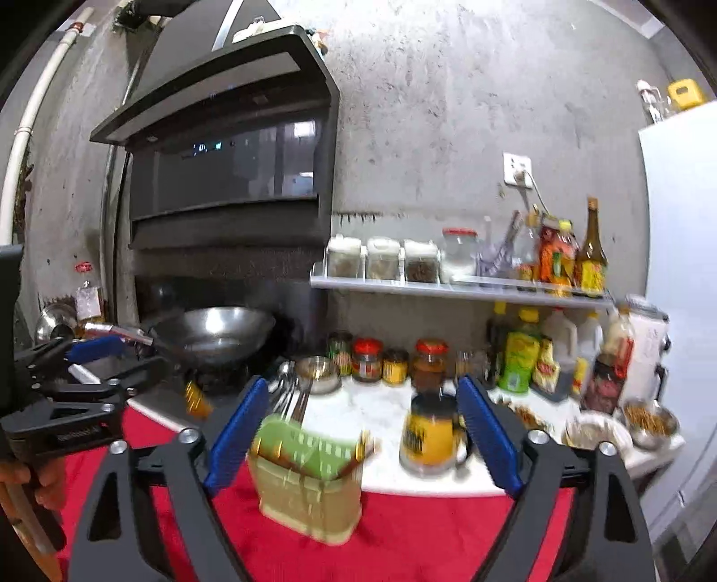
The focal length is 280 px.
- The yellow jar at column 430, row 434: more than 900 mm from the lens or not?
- No.
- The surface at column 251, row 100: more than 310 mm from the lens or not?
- Yes.
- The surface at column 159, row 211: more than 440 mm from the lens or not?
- Yes.
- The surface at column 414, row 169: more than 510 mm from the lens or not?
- Yes.
